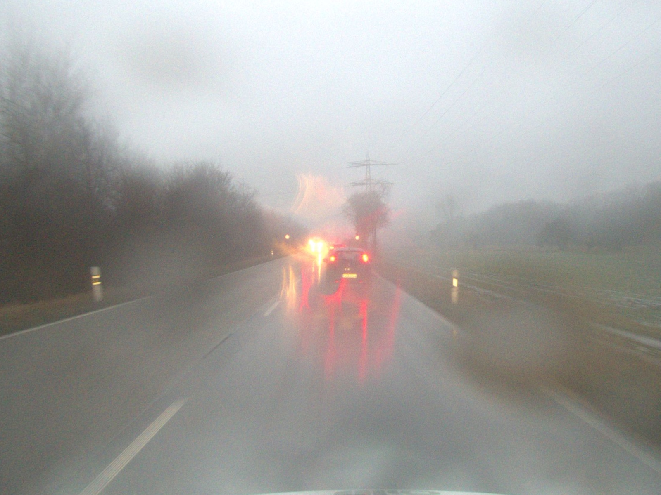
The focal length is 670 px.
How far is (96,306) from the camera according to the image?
17344 mm

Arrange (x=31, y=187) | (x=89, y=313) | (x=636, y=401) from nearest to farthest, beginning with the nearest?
(x=636, y=401) < (x=89, y=313) < (x=31, y=187)

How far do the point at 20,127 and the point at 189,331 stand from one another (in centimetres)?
1267

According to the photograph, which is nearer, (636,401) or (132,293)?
(636,401)

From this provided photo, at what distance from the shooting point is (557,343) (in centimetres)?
1029

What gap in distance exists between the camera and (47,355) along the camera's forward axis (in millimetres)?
9324

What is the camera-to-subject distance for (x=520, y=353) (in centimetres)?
972

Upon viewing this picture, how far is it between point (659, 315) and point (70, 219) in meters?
22.4

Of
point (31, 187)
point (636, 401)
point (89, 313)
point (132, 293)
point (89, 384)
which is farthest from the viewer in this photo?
point (31, 187)

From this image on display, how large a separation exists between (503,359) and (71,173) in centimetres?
1874

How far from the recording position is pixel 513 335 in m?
11.7

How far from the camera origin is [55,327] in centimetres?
1266

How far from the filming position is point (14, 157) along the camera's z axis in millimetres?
21224

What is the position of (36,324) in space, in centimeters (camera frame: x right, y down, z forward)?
(-554, 138, 1278)

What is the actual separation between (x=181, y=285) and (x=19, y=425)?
19071 millimetres

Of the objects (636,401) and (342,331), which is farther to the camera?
(342,331)

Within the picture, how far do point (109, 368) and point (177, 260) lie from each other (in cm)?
3298

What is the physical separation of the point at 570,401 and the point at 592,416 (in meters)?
0.64

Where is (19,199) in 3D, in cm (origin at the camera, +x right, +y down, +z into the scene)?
(-976, -145, 2128)

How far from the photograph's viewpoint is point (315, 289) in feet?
74.5

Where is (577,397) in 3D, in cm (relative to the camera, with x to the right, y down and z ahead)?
(264, 153, 705)

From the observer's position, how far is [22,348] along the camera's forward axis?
982 centimetres

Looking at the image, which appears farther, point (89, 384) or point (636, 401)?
point (89, 384)
